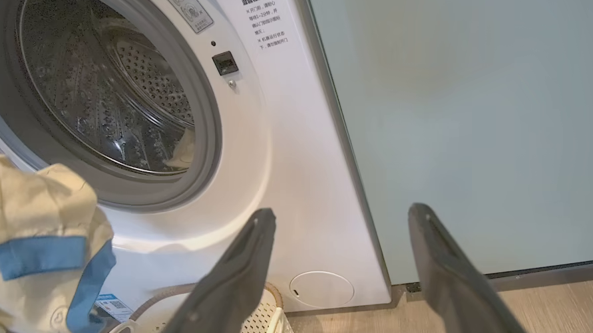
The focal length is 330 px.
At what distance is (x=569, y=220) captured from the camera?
15.13 inches

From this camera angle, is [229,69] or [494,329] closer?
[494,329]

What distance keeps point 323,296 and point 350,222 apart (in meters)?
0.192

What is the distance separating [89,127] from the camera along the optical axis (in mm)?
709

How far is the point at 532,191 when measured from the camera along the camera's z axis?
0.368 meters

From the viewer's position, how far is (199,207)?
0.512 m

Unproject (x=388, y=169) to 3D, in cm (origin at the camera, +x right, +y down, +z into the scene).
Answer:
(11.3, 0.4, 38.7)

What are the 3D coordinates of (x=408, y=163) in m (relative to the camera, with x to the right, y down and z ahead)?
(0.135, -0.003, 0.377)

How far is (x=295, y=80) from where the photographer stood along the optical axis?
345 millimetres

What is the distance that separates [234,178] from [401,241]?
255mm

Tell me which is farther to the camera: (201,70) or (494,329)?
(201,70)

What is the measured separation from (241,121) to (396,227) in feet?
0.828

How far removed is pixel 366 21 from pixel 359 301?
45.8cm

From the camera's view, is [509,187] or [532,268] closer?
[509,187]

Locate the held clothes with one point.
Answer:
[5,221]

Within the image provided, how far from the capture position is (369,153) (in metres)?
0.379

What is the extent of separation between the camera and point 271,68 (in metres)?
0.344

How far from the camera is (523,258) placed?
0.438 m
